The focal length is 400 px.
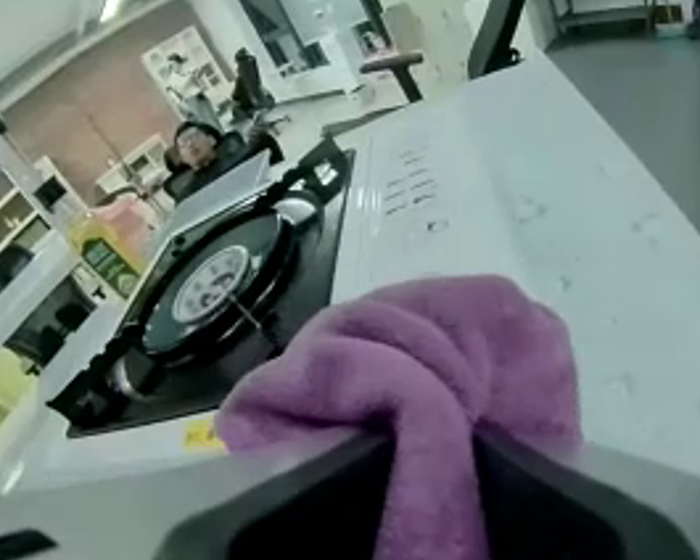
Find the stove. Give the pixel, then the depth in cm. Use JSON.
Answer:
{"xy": [217, 281], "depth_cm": 29.0}

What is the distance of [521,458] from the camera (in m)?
0.078

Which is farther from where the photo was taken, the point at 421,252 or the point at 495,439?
the point at 421,252

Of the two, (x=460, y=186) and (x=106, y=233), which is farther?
(x=106, y=233)

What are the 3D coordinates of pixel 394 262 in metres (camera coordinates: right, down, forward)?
(0.021, -0.008, 0.190)

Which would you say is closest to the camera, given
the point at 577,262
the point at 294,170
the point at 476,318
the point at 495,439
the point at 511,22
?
the point at 495,439

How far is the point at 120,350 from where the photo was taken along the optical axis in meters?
0.266

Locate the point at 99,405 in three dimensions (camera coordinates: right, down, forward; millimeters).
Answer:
(-168, 84, 253)

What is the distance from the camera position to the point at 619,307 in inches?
7.34

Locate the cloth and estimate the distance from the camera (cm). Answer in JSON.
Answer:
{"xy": [421, 429], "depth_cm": 9.4}

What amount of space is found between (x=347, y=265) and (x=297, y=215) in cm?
8.8

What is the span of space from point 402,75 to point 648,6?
6.232ft

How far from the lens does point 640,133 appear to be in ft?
4.499

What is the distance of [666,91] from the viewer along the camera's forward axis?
143.3 centimetres

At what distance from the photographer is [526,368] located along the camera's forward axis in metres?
0.102

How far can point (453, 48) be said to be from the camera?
2815 millimetres

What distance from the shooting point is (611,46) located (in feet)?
6.427

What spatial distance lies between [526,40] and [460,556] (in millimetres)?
3039

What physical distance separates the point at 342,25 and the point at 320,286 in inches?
189.72
